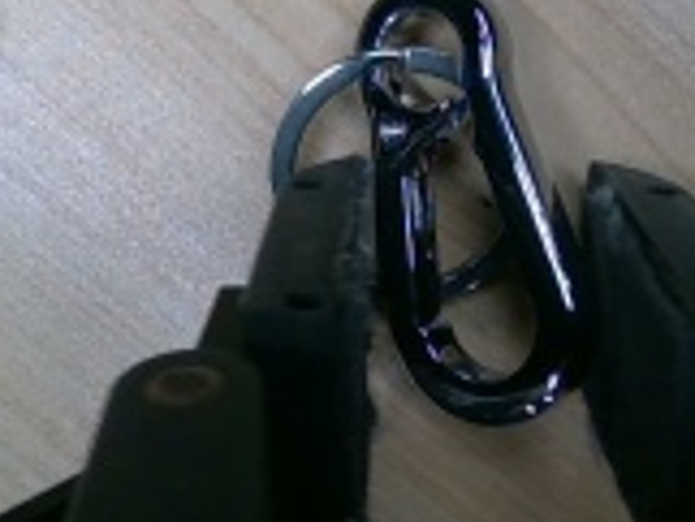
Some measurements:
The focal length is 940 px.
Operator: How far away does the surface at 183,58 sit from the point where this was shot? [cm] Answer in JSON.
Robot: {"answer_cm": 11.1}
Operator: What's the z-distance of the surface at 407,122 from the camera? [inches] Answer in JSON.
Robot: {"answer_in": 3.6}
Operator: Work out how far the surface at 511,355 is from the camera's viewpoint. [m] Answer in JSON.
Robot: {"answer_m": 0.112}
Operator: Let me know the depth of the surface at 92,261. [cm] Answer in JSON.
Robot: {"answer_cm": 11.6}
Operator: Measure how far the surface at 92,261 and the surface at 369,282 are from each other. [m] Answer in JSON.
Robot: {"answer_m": 0.044}
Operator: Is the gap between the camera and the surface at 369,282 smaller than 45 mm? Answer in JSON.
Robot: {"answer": false}
